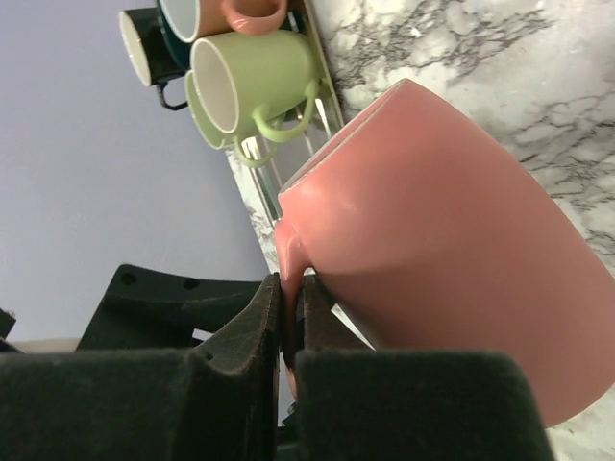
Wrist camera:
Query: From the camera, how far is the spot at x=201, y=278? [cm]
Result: 72.2 centimeters
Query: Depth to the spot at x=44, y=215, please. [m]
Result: 0.587 meters
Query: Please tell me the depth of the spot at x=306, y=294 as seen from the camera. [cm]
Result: 11.7 centimeters
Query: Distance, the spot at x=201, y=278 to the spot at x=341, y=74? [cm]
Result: 50.2 centimeters
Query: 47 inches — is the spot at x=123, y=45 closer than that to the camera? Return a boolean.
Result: true
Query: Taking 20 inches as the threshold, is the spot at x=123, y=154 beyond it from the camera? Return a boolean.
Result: true
